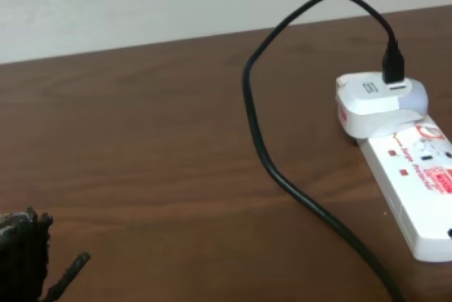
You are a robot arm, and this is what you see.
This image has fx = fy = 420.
I need to move sideways to line up with the white adapter at (377, 103), and the move is 10.4 cm right.
The off-center distance of the socket at (423, 174) from the gripper centerline is 12.8 cm right.
The remaining forward travel before the fingers are even with the socket at (423, 174) is 18.0 cm.
The gripper's remaining advance to be level with the white adapter at (377, 103) is 22.9 cm.
